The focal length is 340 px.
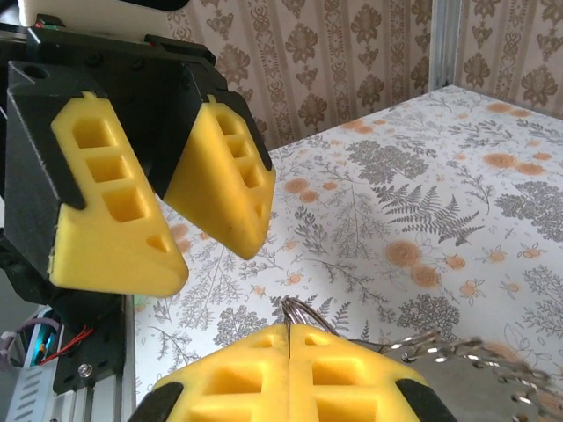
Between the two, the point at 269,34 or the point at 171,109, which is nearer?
the point at 171,109

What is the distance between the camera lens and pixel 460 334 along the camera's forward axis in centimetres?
31.5

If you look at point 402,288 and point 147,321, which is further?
point 147,321

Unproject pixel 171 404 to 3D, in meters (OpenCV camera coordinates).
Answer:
(-0.019, 0.033, 0.058)

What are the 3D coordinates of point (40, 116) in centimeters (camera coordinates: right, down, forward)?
(-6.5, -2.5, 9.1)

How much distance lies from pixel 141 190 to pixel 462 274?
1.178 ft

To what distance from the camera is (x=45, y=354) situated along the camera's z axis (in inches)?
15.51

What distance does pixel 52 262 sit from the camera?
95 millimetres

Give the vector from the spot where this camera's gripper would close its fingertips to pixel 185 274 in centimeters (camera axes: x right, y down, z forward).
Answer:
(-3.1, -1.6, 1.0)

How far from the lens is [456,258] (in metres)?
0.382

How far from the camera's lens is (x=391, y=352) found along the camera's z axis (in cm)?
31.6

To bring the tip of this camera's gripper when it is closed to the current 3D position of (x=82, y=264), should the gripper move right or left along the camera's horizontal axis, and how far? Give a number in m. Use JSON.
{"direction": "left", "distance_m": 0.057}

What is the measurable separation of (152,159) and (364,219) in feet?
1.136

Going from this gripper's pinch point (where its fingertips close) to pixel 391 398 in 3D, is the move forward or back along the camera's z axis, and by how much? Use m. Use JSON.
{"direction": "back", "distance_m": 0.035}

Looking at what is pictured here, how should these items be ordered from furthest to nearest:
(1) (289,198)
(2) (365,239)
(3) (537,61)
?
(3) (537,61) > (1) (289,198) > (2) (365,239)

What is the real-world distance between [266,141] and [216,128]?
2.034 feet

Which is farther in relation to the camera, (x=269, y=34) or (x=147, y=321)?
(x=269, y=34)

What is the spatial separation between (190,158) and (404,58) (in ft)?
2.464

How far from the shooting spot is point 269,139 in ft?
2.442

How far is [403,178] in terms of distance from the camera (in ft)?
1.699

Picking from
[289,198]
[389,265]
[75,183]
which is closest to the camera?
[75,183]

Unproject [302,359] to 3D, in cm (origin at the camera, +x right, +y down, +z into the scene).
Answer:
(0.4, 3.1, 7.1)

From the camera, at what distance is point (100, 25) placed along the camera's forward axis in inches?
5.54

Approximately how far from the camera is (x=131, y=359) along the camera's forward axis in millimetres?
368

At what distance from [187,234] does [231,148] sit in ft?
1.321

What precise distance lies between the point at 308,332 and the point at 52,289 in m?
0.361

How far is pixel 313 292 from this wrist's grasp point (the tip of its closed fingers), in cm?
30.2
